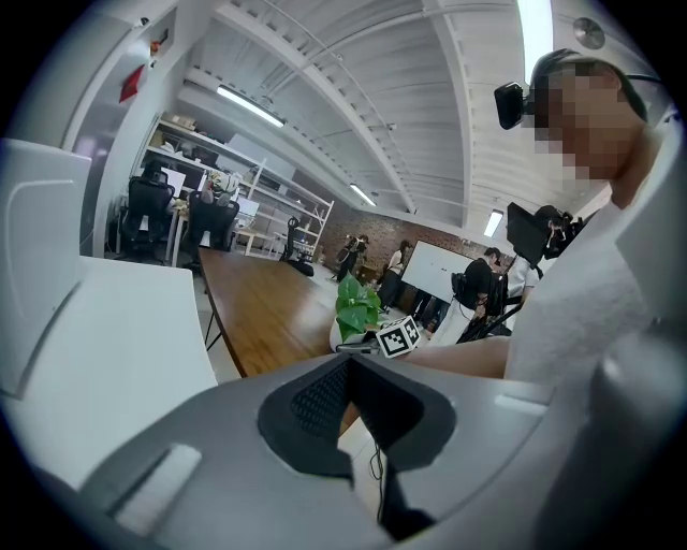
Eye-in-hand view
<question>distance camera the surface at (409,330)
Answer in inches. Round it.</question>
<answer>14 inches</answer>
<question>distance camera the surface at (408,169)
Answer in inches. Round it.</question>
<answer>108 inches</answer>
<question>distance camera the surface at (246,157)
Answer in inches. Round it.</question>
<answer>85 inches</answer>
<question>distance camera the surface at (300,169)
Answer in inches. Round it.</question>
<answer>143 inches</answer>
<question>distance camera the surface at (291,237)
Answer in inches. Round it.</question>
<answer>92 inches</answer>
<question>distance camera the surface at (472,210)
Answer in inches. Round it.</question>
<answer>112 inches</answer>
